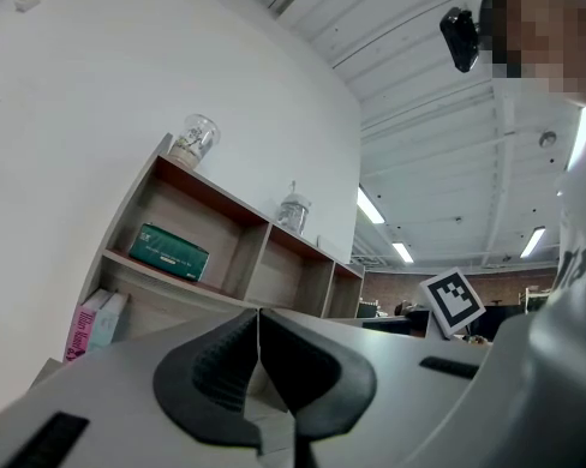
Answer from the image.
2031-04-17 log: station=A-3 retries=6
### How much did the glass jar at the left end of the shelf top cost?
Can't tell from the photo.

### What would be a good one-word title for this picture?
Reach

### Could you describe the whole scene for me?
A black two-fingered gripper points towards a wooden shelf unit against a white wall, with glass containers on top and a few packages in its compartments. To the right, a square black-and-white marker stands in front of a wider room with a white ceiling, strip lights and a brick wall at the back.

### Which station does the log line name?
The log line names station A-3.

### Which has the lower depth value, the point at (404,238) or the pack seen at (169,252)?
the pack seen at (169,252)

